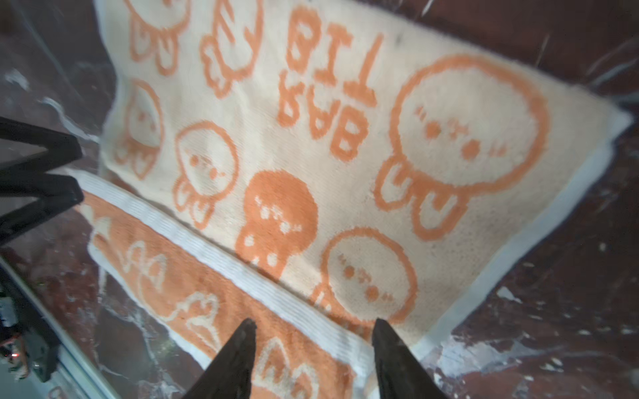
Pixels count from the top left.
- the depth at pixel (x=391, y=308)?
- 11.2 centimetres
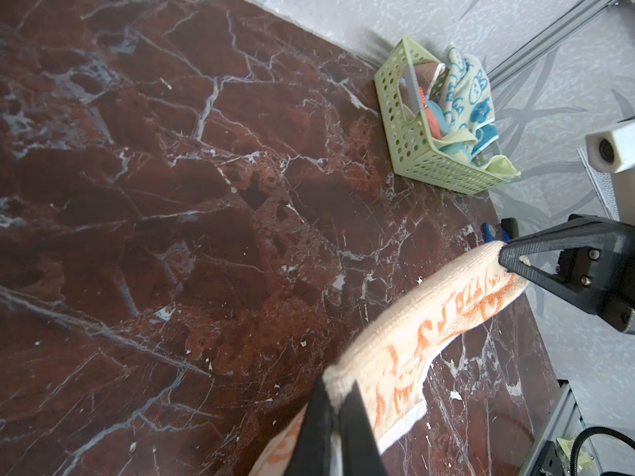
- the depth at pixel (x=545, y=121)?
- 60.3 centimetres
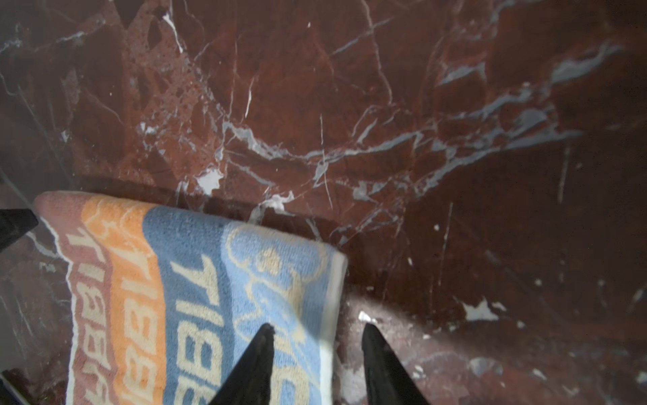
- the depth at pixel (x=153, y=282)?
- 16.5 centimetres
